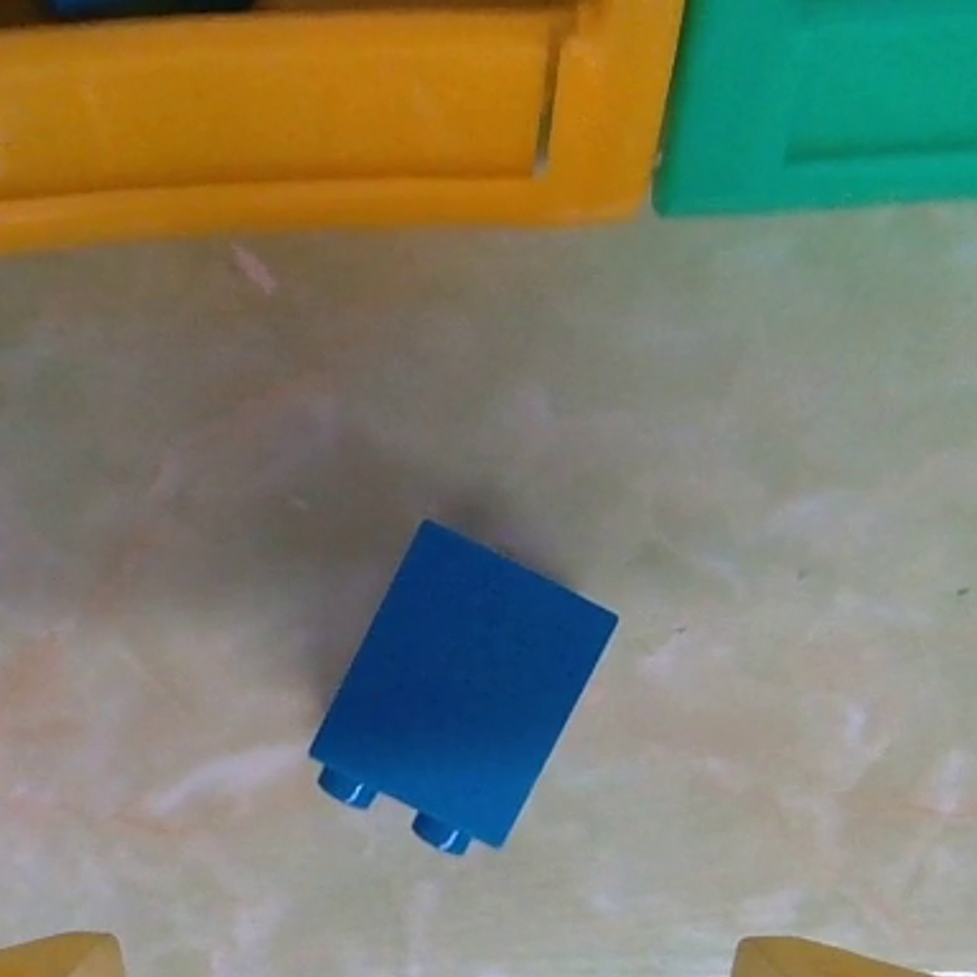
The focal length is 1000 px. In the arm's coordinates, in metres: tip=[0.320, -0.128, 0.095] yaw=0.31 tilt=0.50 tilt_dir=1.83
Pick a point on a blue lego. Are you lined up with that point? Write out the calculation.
Blue lego: pixel (479, 655)
Where the gripper would land: (419, 810)
Error right in the picture ≈ 0.008 m
Error up in the picture ≈ 0.023 m
Picture right, in the arm's axes = (cos(yaw), sin(yaw)) = (cos(0.31), sin(0.31)) = (0.952, 0.305)
Picture up, in the arm's axes = (-sin(yaw), cos(yaw)) = (-0.305, 0.952)
Move = error right * picture right + error up * picture up = 0.008 * (0.952, 0.305) + 0.023 * (-0.305, 0.952) = (0.001, 0.024) m
Goal = tip + move = (0.320, -0.128) + (0.001, 0.024) = (0.321, -0.104) m
Length of the move = sqrt(0.001^2 + 0.024^2) = 0.024 m
Lined up (within 0.02 m)? 0.024 >= 0.02, so no
